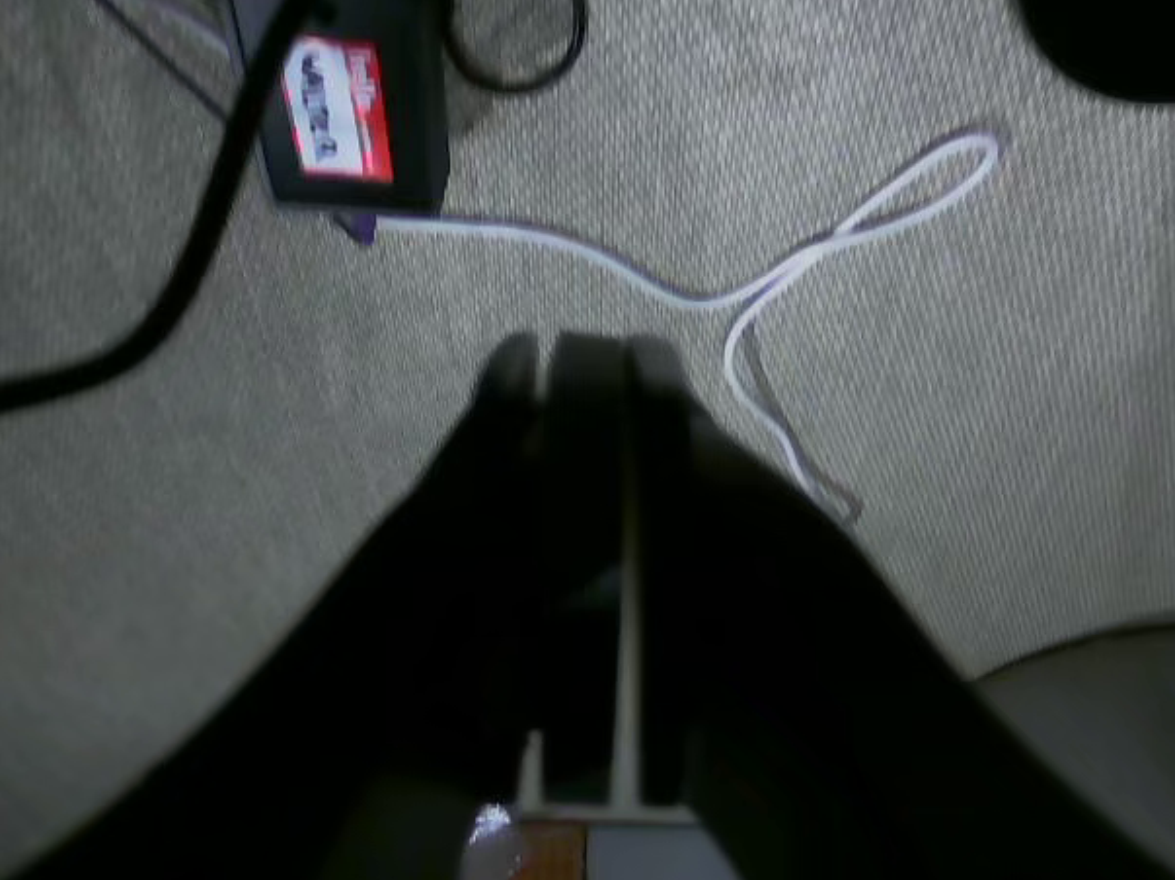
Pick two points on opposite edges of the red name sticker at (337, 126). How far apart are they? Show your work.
Real size: about 7.2 cm
Edge pixels: (325, 38), (345, 177)
Size in the image = sqrt((345 - 325)^2 + (177 - 38)^2) = 140 px
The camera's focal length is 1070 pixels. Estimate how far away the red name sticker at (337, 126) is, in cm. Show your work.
Depth = focal length * real size / size in the image = 1070 * 7.2 / 140 = 55.0 cm
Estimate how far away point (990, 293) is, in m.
0.75
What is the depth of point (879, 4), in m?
0.60
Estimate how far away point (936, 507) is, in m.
0.92
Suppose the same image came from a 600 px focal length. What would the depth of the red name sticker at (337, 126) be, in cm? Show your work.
Depth = focal length * real size / size in the image = 600 * 7.2 / 140 = 30.9 cm
